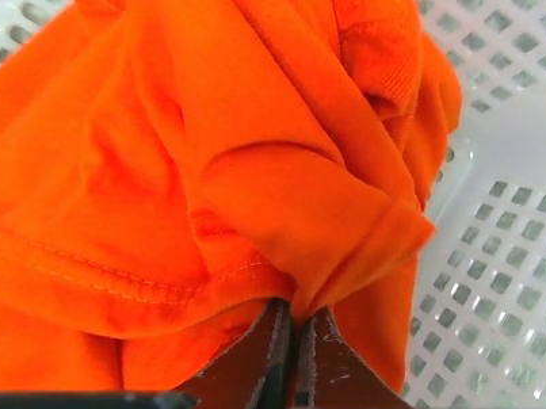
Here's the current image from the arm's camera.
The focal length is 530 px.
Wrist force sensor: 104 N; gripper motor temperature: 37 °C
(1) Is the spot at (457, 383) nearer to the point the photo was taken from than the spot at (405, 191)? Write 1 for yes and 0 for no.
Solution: 0
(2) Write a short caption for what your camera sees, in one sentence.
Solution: A gripper pinches a piece of bright orange fabric over a white perforated basket.
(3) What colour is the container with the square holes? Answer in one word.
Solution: White
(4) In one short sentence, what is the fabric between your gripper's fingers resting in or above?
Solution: The fabric is in or just above a basket with a grid of holes.
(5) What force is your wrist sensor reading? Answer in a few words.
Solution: 104 N
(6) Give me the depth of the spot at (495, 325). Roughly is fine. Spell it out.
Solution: sixteen centimetres
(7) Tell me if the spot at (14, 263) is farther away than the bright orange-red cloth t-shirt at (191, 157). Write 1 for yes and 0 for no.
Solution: 1
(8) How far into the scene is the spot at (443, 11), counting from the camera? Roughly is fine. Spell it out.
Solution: sixteen centimetres
